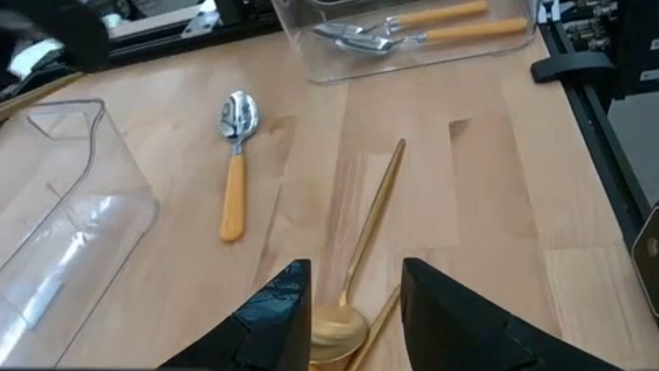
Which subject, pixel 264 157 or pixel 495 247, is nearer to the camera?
pixel 495 247

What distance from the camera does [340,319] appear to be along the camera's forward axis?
0.872ft

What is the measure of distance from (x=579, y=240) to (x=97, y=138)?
0.515m

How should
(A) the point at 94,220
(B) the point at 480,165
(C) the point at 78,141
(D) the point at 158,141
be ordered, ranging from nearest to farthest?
(B) the point at 480,165
(A) the point at 94,220
(D) the point at 158,141
(C) the point at 78,141

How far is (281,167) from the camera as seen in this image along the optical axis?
398mm

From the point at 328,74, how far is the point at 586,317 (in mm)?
340

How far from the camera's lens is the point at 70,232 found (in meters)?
0.407

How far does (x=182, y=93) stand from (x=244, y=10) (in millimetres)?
156

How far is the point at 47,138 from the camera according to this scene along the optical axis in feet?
1.868

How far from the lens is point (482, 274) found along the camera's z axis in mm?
271

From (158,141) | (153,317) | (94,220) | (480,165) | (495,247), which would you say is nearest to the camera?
(495,247)

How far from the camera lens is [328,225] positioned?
33.1 cm

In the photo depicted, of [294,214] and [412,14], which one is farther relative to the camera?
[412,14]

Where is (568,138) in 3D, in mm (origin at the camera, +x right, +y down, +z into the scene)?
(177, -35, 337)

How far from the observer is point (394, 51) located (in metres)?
0.474

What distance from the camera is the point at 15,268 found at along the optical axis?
0.388 meters

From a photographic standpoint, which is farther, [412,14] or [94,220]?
[412,14]

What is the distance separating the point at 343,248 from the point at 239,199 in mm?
109

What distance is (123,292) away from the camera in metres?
0.334

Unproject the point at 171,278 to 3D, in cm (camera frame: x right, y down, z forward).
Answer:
(-12.2, 7.2, 33.1)

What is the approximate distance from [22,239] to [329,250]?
321 millimetres

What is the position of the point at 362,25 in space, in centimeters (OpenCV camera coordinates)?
(3.6, -17.9, 50.7)

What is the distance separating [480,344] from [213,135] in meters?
0.434
